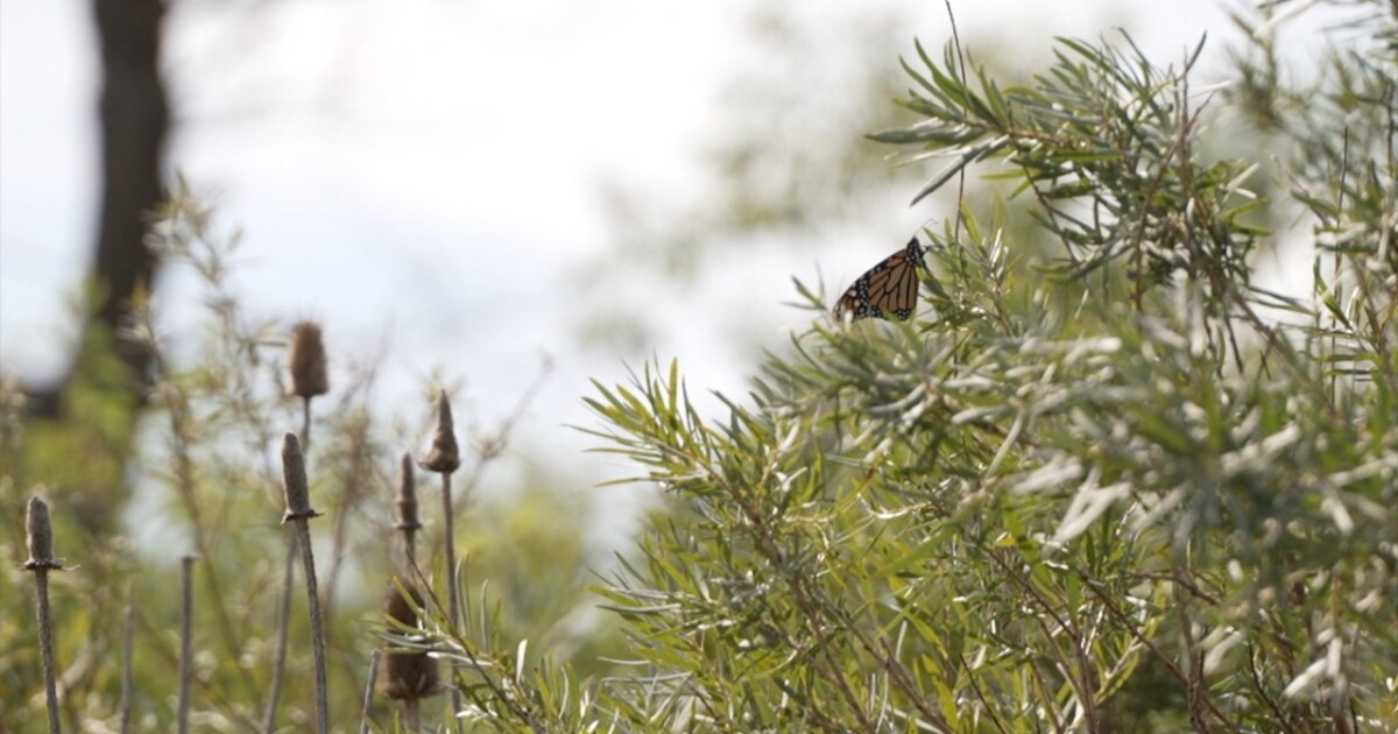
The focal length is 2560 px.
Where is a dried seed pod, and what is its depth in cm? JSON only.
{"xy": [404, 663], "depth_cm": 116.9}
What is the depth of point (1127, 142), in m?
0.988
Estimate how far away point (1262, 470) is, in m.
0.819
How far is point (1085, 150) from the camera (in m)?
0.984
